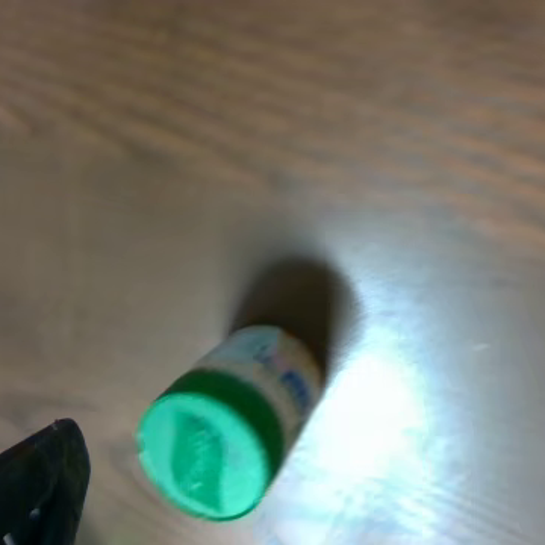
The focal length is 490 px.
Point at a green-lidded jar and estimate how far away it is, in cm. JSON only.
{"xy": [220, 429], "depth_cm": 20.9}
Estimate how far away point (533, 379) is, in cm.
24.9
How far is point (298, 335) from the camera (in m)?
0.28
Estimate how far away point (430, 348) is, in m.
0.26
